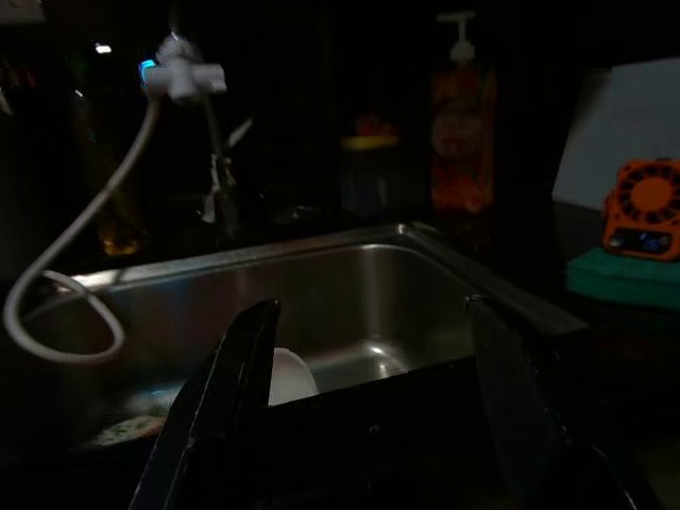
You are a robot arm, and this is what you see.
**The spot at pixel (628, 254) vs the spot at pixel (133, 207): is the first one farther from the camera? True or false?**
False.

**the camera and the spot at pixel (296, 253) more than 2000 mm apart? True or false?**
False.

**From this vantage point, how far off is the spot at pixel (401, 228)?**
667 mm.

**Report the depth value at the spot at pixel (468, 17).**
573 mm.

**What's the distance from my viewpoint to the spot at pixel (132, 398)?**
593 mm.

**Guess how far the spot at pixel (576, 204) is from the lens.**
627 mm.

